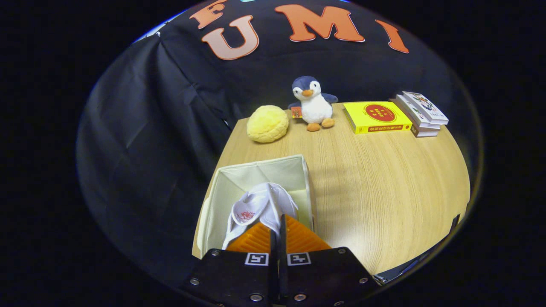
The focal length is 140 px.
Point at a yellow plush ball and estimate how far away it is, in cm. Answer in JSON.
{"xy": [268, 120], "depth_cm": 45.2}
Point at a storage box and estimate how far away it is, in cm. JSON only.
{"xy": [283, 171], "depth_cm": 26.7}
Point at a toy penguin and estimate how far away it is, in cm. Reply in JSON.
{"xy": [315, 102], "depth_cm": 43.3}
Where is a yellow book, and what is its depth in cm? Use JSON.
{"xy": [374, 116], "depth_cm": 40.6}
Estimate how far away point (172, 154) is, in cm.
67.4
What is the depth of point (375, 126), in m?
0.385
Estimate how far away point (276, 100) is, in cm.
74.7
